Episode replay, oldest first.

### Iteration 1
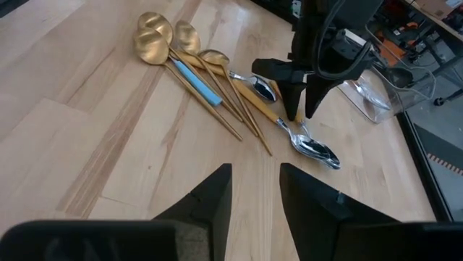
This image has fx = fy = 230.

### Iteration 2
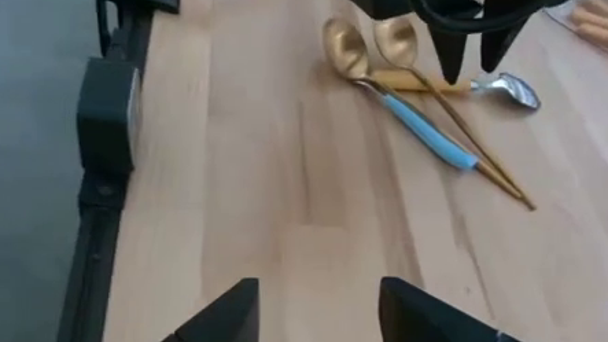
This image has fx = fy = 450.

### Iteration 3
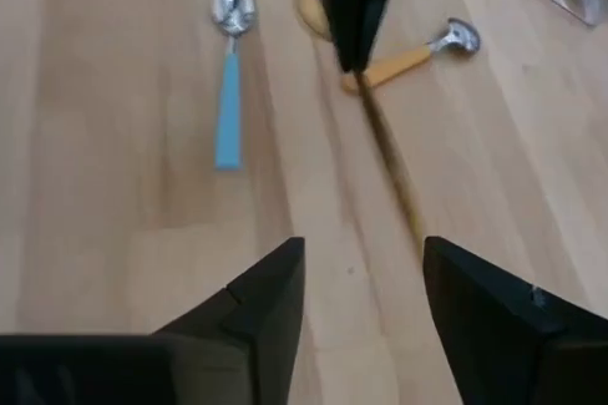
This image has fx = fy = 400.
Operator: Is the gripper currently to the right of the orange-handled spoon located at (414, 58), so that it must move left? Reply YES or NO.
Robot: NO.
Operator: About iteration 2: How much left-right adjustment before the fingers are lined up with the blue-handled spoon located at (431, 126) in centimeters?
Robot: I'd say 10.9 centimetres right.
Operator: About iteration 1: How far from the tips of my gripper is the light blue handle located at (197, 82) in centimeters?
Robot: 24.9 centimetres from the fingertips.
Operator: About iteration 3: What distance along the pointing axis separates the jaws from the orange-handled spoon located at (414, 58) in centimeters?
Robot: 27.0 centimetres more.
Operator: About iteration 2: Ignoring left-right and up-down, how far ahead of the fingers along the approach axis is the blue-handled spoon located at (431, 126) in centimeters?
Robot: About 25.5 centimetres along the axis.
